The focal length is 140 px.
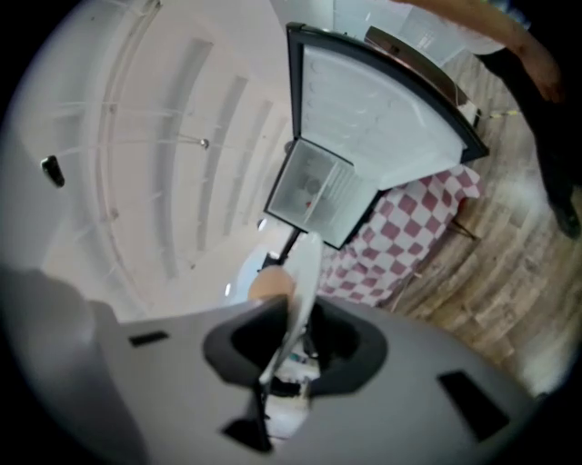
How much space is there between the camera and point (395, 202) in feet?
1.465

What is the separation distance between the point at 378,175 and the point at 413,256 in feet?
1.350

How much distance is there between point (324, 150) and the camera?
512 mm

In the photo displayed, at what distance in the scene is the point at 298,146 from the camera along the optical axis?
54.3 cm

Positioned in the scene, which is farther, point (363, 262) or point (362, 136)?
point (363, 262)

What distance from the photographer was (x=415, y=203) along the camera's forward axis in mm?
423

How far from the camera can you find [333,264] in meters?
0.735

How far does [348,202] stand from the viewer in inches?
30.33

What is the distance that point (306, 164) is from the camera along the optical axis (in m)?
0.733

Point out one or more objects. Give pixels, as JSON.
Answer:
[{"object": "plate", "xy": [299, 283]}]

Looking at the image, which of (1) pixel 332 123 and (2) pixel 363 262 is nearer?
(1) pixel 332 123

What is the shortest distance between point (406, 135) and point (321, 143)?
0.957 ft

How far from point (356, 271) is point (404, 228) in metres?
0.284

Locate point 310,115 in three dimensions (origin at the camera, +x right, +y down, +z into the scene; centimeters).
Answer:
(5.3, -34.5, 33.7)

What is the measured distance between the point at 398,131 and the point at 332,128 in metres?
0.196

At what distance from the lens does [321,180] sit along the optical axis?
0.753m

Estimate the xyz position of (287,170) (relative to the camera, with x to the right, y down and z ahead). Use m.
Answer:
(-0.023, -0.277, 0.597)

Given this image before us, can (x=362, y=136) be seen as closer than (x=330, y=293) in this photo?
Yes
